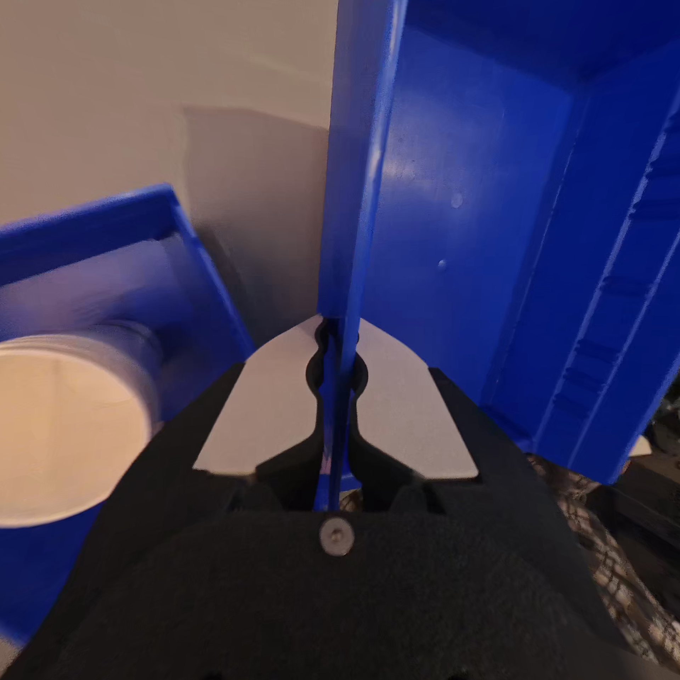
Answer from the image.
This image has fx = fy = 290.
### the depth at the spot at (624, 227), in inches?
7.3

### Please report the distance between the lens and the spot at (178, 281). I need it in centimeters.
25.5

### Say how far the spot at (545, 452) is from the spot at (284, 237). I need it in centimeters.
29.3

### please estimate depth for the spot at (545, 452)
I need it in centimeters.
22.6

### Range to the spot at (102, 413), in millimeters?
141

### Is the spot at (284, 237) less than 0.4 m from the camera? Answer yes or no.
Yes

